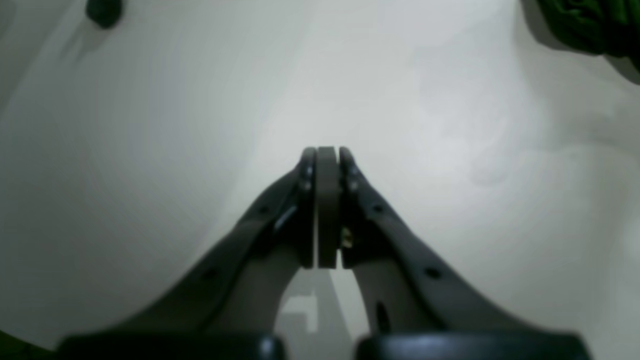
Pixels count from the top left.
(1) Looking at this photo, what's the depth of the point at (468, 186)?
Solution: about 6.5 inches
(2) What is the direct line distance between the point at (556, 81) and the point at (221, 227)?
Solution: about 9.2 inches
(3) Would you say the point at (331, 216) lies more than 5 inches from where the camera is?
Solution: no
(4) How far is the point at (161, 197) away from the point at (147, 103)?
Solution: about 3.4 inches
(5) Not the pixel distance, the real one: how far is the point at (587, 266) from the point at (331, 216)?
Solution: about 5.7 inches
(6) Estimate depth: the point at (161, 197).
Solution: about 8.8 inches
